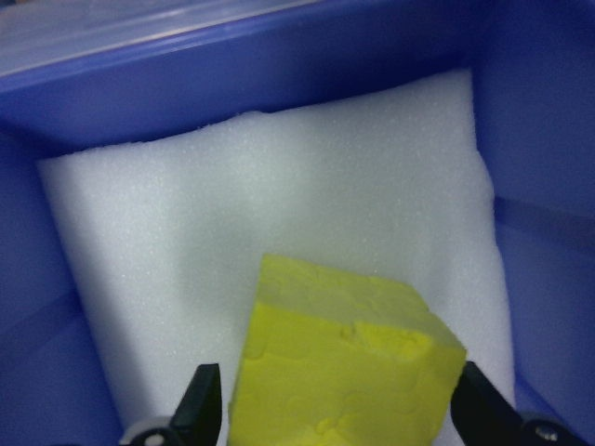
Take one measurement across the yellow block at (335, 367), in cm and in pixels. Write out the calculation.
Physical span ≈ 6.0 cm
Opposite edges: (243, 348), (452, 393)
Span in the image = √((452 - 243)² + (393 - 348)²) = 214 px
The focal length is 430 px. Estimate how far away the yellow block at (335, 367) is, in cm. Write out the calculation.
Depth = focal length · physical span / span in the image = 430 · 6.0 / 214 = 12.1 cm
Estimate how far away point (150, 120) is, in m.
0.160
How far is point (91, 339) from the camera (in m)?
0.178
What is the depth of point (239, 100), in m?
0.160
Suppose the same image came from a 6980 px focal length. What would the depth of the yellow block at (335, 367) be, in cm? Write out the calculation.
Depth = focal length · physical span / span in the image = 6980 · 6.0 / 214 = 195.7 cm
